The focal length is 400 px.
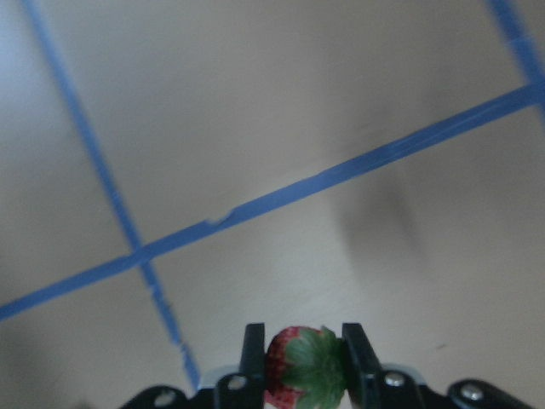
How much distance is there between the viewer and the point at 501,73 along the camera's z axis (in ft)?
0.63

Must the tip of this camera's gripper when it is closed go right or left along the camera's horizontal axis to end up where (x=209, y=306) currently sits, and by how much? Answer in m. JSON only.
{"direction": "left", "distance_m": 0.053}

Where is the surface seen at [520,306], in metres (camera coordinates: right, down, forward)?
(0.126, 0.052, 0.202)

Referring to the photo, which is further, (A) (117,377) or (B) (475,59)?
(A) (117,377)

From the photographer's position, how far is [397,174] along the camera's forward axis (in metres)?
0.21

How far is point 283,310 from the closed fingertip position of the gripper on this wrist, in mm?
78

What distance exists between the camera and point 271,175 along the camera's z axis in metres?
0.23

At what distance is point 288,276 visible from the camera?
234 mm

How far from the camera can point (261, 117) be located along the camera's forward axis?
0.23m

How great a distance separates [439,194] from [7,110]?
28.9 cm

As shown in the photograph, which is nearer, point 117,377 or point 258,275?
point 258,275

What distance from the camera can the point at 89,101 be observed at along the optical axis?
0.842ft

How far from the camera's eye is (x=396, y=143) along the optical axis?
20.9cm

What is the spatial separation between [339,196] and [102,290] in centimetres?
17.6

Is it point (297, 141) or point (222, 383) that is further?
point (297, 141)

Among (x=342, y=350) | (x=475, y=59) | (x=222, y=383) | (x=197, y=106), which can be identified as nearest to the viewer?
(x=222, y=383)

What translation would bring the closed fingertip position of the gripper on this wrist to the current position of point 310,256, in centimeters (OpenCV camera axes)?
(0.9, -2.9, 6.8)

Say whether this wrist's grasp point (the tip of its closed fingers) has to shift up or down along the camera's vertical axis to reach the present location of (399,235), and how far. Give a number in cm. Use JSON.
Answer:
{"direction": "up", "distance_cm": 4.2}

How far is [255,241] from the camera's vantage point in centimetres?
23.7

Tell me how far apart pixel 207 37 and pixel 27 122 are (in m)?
0.14

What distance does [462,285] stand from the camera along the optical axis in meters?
0.21

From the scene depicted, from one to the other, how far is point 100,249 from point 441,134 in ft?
0.74

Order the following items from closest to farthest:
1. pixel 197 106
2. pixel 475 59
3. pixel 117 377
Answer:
pixel 475 59 < pixel 197 106 < pixel 117 377

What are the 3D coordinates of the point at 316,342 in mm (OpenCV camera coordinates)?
(15, 48, 140)

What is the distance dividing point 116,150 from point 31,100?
0.244 ft

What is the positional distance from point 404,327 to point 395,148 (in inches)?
3.88

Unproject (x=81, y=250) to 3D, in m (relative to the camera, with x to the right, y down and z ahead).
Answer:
(-0.133, 0.031, 0.274)
